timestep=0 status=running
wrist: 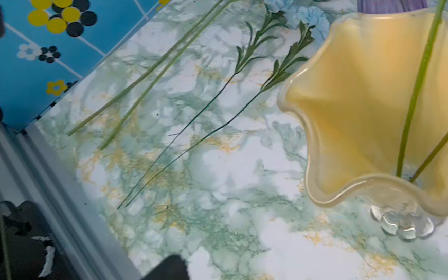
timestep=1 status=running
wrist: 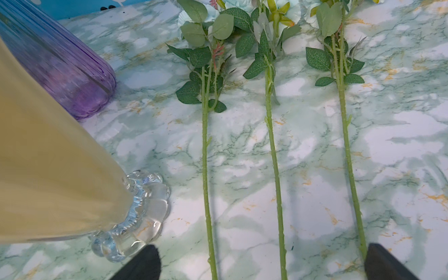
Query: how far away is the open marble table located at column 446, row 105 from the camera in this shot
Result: 22.9 cm.
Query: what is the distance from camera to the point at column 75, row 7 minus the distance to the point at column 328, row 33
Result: 28.7 cm.
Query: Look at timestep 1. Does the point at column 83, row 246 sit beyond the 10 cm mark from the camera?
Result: Yep.
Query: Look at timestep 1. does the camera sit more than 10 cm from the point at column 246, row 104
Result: Yep.
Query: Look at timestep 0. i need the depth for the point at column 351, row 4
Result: 52.8 cm.
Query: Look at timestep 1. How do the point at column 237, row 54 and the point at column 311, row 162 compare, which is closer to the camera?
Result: The point at column 311, row 162.
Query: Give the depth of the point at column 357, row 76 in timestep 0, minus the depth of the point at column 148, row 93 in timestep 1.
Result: -12.5 cm.
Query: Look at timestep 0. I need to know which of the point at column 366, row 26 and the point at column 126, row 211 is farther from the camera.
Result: The point at column 126, row 211.
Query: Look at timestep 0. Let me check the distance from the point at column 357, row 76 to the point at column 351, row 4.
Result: 33.7 cm.
